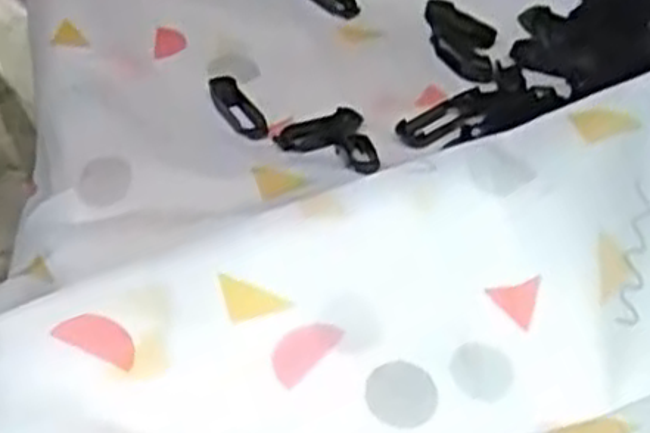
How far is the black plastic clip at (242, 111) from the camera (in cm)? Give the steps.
Edges: (212, 77), (262, 140)
Real span ≈ 4.8 cm
Span in pixels = √((262 − 212)² + (140 − 77)²) = 80 px
Focal length ≈ 1000 px
Distance = focal length × real span / span in pixels = 1000 × 4.8 / 80 = 60.0 cm
